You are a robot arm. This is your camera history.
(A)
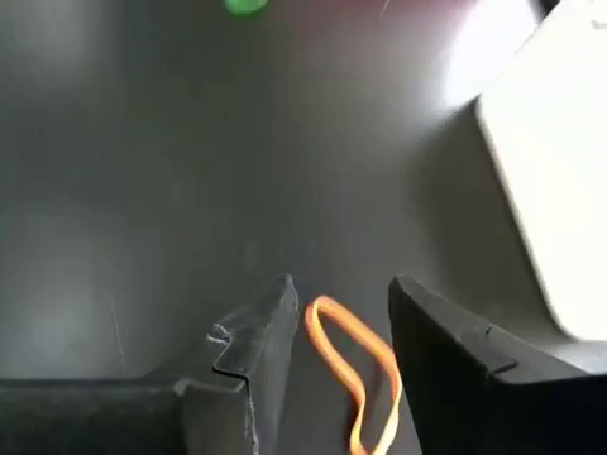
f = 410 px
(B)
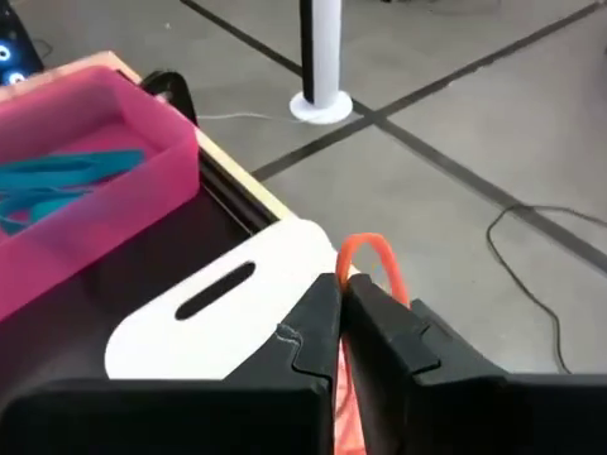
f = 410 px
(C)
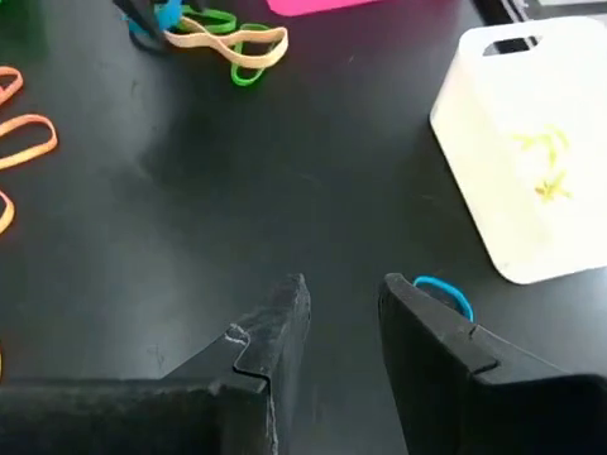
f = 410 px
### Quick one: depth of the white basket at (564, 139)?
36.3 cm.

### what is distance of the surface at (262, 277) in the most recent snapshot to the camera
30.3 cm.

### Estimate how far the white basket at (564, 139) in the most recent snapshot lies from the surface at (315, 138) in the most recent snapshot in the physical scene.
22.4 cm.

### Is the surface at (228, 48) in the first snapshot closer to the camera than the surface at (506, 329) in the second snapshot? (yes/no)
Yes.

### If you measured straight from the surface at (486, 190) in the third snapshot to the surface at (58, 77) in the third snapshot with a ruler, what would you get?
36.1 cm.

